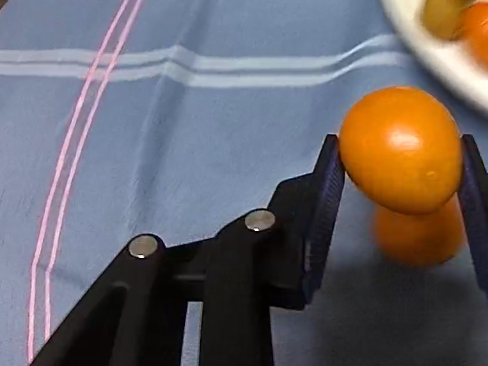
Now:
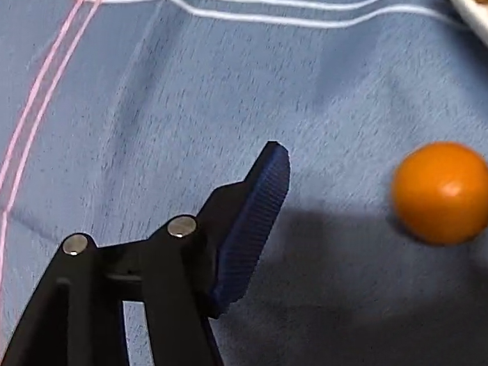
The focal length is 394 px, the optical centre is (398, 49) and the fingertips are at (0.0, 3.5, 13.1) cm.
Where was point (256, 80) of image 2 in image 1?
[254, 138]
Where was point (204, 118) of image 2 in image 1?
[212, 176]
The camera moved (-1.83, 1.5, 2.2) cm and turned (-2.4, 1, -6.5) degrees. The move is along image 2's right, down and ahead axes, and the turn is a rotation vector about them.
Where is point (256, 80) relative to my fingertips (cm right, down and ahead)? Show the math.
In image 1: (254, 138)
Lens distortion: too large to triangulate
Estimated depth ~ 17.0 cm
Right of the camera ~ -6.4 cm
Down from the camera ~ 1.4 cm
From the fingertips = (right, down, depth) - fingertips = (-6.4, 1.4, 17.0) - (0.0, 3.5, 13.1) = (-6.4, -2.1, 3.9) cm
Is that point where the fingertips would close? no
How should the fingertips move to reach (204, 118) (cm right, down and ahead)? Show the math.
In image 1: (212, 176)
Lens distortion: too large to triangulate
Estimated depth ~ 15.3 cm
Right of the camera ~ -8.3 cm
Down from the camera ~ 2.9 cm
From the fingertips = (right, down, depth) - fingertips = (-8.3, 2.9, 15.3) - (0.0, 3.5, 13.1) = (-8.3, -0.6, 2.2) cm
Is that point where the fingertips would close? no
